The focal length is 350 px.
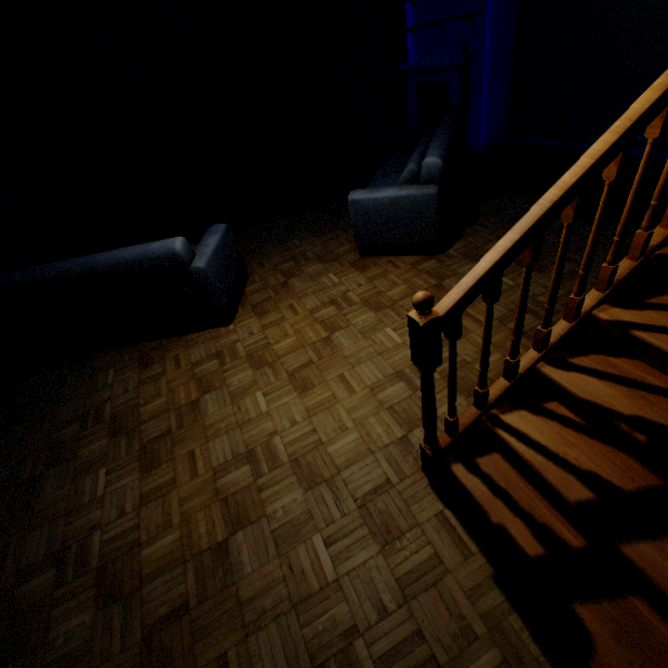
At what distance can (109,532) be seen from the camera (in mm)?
2230

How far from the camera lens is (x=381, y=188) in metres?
3.63

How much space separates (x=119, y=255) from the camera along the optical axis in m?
3.11

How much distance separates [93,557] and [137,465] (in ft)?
1.94

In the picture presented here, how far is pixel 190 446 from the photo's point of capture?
260cm

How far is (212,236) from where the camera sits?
3631 mm

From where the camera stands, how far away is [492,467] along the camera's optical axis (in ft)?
6.02

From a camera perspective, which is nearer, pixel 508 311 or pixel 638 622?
pixel 638 622

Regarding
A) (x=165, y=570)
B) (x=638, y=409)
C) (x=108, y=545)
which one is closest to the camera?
(x=638, y=409)

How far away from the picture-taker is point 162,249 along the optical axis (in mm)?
3063

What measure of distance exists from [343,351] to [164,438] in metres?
1.57

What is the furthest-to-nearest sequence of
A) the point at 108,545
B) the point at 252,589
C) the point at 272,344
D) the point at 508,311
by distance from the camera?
the point at 272,344 → the point at 508,311 → the point at 108,545 → the point at 252,589

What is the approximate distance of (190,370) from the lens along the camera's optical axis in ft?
10.7

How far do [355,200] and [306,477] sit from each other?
2794mm

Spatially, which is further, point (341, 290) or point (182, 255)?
point (341, 290)

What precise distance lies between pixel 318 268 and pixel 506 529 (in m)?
3.26

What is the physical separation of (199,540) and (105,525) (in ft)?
2.35

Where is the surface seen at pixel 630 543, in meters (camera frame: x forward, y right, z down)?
(1.33, 1.15, 0.81)

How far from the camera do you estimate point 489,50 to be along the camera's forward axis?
5.24 m

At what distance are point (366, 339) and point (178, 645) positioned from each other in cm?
226

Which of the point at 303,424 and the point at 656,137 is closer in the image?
the point at 656,137

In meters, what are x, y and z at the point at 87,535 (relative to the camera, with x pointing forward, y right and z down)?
(2.25, -1.58, 1.29)

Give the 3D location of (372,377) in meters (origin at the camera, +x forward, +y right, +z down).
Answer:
(2.72, 0.30, 0.35)
